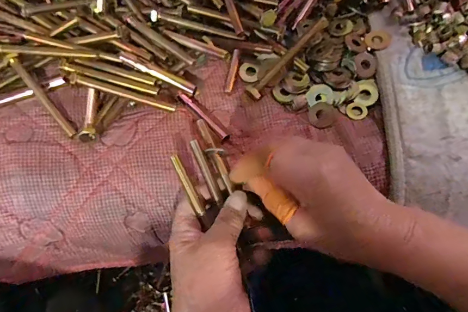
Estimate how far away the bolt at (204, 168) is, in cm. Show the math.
Edge pixels: (192, 139), (220, 204)
Physical span ≈ 6.0 cm
Apparent span = √((220 - 192)² + (204 - 139)²) = 71 px
Focal length ≈ 340 px
Distance = focal length × physical span / apparent span = 340 × 6.0 / 71 = 28.7 cm
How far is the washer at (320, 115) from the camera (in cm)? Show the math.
Edge pixels: (307, 114), (337, 114)
Physical span ≈ 2.9 cm
Apparent span = 337 - 307 = 30 px
Distance = focal length × physical span / apparent span = 340 × 2.9 / 30 = 32.9 cm
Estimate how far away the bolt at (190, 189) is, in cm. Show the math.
Edge pixels: (174, 155), (203, 216)
Physical span ≈ 5.6 cm
Apparent span = √((203 - 174)² + (216 - 155)²) = 68 px
Distance = focal length × physical span / apparent span = 340 × 5.6 / 68 = 28.0 cm
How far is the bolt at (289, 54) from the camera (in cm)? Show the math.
Edge pixels: (249, 96), (328, 21)
Physical span ≈ 10.9 cm
Apparent span = √((328 - 249)² + (96 - 21)²) = 109 px
Distance = focal length × physical span / apparent span = 340 × 10.9 / 109 = 34.0 cm
